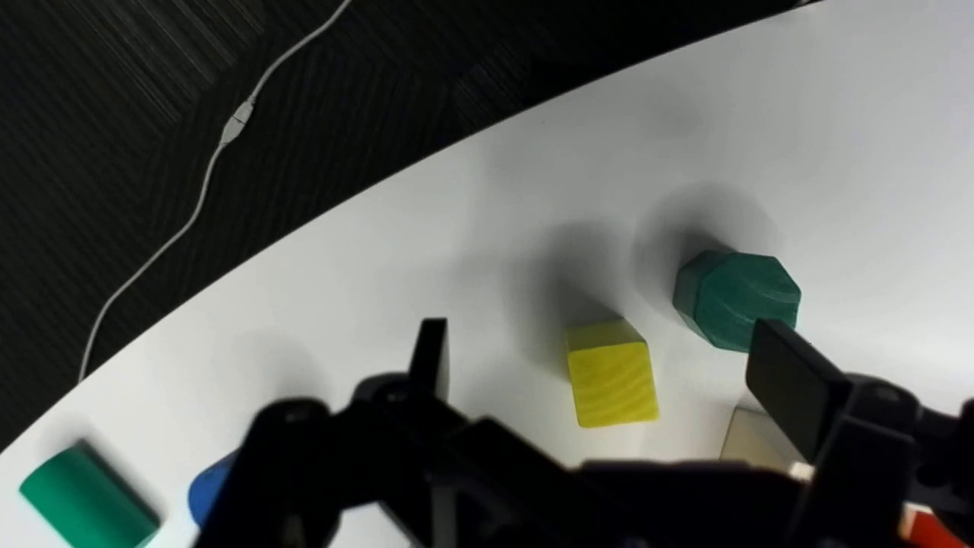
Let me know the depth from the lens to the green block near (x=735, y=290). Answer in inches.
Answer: Estimated at 8.3 in.
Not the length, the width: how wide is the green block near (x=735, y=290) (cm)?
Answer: That'd be about 4.9 cm.
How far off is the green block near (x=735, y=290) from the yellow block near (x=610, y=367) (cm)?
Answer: Somewhere around 5.6 cm.
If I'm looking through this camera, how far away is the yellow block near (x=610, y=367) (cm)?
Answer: It's about 21.1 cm away.
